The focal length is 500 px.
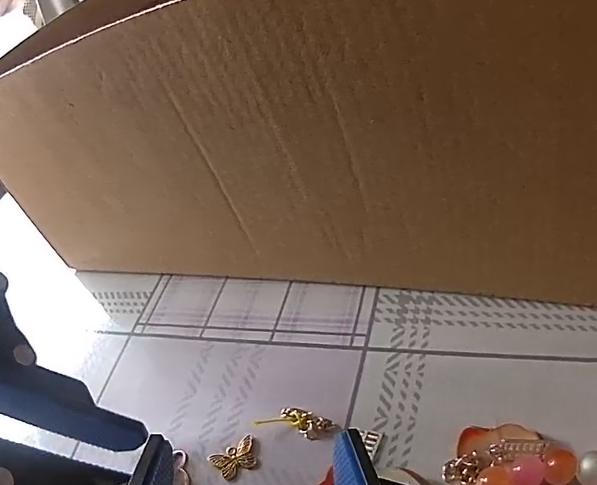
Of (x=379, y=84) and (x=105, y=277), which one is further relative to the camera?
(x=105, y=277)

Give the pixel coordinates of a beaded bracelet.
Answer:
[557, 484]

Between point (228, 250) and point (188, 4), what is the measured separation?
0.334 ft

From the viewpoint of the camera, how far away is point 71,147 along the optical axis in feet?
0.57

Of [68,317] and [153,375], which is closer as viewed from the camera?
[153,375]

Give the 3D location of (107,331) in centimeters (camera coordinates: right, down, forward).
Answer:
(-8.5, 3.8, 20.7)

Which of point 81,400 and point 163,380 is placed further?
point 163,380

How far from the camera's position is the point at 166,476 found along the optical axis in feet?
0.35

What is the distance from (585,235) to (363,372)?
0.271ft

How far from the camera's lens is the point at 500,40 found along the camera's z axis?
0.10 metres

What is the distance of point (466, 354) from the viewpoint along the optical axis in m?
0.15

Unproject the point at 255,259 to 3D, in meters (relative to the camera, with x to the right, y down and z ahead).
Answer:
(-0.016, 0.007, 0.191)

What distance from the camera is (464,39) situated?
101 millimetres

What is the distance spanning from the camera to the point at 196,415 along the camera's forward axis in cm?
16.1

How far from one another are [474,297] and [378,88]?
0.273 ft

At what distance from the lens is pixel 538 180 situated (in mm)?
121

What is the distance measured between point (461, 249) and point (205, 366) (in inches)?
3.91

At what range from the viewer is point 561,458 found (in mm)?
112
